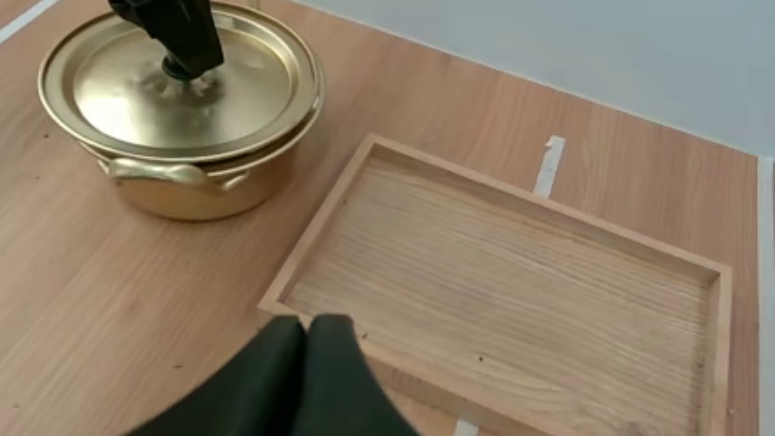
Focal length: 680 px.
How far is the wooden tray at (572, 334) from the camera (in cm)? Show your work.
True size ~ 25.8 cm
Opposite edges: (312, 222), (726, 400)
Size in the image = sqrt((726 - 312)**2 + (400 - 222)**2) = 451 px
Distance = focal length * true size / size in the image = 680 * 25.8 / 451 = 38.9 cm
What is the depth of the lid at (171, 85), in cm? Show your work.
True size ~ 16.7 cm
Opposite edges: (42, 98), (318, 71)
Size in the image = sqrt((318 - 42)**2 + (98 - 71)**2) = 277 px
Distance = focal length * true size / size in the image = 680 * 16.7 / 277 = 41.0 cm
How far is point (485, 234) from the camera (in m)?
0.455
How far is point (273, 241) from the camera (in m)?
0.443
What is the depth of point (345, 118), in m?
0.529
